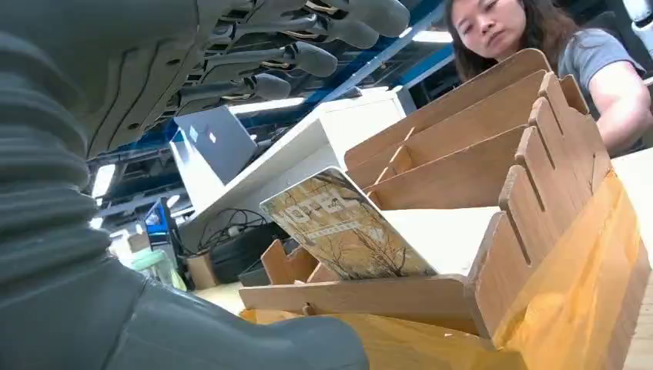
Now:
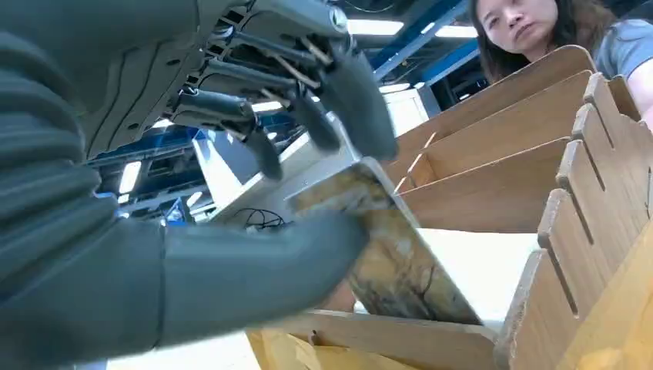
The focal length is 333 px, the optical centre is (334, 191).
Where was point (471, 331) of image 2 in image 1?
[444, 277]
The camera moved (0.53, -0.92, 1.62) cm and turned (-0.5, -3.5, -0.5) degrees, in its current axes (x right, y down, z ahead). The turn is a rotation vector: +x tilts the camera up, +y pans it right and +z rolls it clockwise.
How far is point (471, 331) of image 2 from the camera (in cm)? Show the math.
Match in image 1: (444, 277)
Lens distortion: small
With the camera's turn undone = (444, 277) rotated by (0.5, 3.5, 0.5) degrees = (466, 277)
Disparity in y = 277 - 331 = -54 px
Pixels from centre = 277 - 191 = 86 px
Depth = (focal length * move down - pixels from centre * move ahead) / disparity = (333 * (-0.92) - 86 * 1.62) / (-54) = (-306.36 - 139.32) / (-54) = -445.68 / (-54) = 8.3 cm
